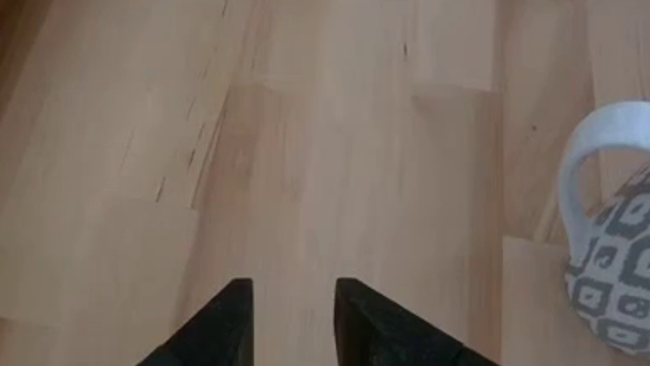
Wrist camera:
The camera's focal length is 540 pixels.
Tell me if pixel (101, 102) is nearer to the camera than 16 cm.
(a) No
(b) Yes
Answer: a
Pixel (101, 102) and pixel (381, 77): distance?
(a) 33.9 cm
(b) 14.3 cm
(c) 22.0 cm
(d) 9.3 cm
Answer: b
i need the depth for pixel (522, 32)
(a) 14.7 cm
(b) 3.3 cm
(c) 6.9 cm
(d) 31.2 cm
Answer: d
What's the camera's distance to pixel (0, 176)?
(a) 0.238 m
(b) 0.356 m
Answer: a
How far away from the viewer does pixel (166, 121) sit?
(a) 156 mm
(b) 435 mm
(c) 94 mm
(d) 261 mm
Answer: d
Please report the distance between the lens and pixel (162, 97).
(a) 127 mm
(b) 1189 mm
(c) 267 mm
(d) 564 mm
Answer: c
